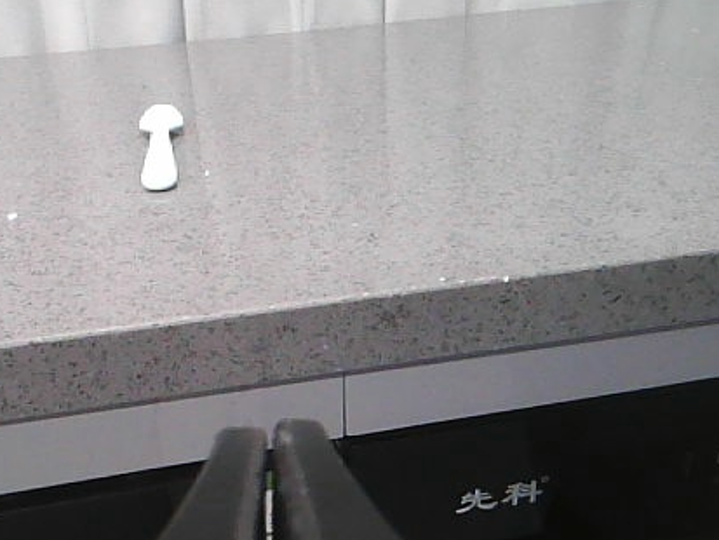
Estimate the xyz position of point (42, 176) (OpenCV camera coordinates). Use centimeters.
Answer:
(-20.7, -6.1, 54.8)

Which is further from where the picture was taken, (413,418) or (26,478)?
(413,418)

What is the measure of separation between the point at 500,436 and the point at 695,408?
11.1 centimetres

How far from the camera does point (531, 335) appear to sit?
0.425 meters

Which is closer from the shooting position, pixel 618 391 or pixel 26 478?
pixel 26 478

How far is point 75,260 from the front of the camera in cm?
43.1

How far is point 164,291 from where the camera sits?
399 mm

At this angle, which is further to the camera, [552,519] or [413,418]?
[552,519]

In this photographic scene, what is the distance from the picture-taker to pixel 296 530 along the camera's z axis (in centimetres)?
9.4

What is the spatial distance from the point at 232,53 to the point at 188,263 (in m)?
0.498

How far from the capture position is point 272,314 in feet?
1.258

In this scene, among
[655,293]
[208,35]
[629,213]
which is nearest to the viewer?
[655,293]

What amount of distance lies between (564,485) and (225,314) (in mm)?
229

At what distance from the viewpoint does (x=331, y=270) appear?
1.367 ft

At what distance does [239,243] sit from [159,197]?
0.088 metres

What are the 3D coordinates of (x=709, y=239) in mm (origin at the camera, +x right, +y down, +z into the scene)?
(167, -15, 440)

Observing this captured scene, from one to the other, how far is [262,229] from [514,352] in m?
0.145

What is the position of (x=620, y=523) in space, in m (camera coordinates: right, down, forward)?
(0.148, 0.145, 0.519)

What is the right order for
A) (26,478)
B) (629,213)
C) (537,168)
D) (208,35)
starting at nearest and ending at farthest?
1. (26,478)
2. (629,213)
3. (537,168)
4. (208,35)

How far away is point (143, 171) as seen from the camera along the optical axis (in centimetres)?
53.2

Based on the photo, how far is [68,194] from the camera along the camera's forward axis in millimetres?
516

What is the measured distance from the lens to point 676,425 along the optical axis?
496 millimetres

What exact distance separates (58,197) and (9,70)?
38.9 cm
